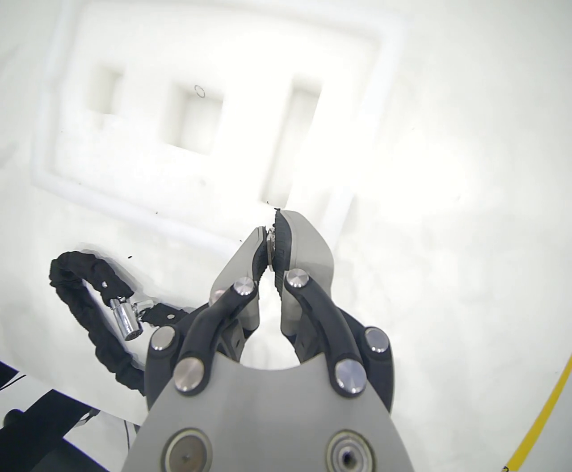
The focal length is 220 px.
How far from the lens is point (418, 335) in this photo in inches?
8.15

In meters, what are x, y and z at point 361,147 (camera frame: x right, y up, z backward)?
(0.059, 0.058, -0.151)

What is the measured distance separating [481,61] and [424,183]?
0.367ft

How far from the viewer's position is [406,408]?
22.1 centimetres

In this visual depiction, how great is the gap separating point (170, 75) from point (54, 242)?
0.258m

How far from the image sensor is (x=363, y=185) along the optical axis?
0.631 feet

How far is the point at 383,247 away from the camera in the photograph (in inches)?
7.83

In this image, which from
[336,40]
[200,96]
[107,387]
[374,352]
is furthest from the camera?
[107,387]

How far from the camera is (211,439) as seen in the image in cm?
4.8

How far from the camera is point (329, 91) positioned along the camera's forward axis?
0.505 ft

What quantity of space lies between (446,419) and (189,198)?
0.360 meters

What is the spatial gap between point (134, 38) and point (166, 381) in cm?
26.0

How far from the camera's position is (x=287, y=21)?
152 millimetres

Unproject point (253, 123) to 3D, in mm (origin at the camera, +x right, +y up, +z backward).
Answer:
(-21, 83, -167)

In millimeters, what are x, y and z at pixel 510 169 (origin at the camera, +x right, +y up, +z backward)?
(202, 52, -169)

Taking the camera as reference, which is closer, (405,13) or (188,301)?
(405,13)

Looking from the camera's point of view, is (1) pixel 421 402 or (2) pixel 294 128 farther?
(1) pixel 421 402

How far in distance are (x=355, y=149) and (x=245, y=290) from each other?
127 millimetres

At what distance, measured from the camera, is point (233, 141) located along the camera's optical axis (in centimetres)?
17.2

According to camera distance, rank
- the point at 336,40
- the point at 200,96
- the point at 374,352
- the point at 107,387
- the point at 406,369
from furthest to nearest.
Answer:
the point at 107,387 → the point at 406,369 → the point at 200,96 → the point at 336,40 → the point at 374,352

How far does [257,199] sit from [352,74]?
0.381ft

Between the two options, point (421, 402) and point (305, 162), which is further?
point (421, 402)

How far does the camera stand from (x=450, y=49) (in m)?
0.162
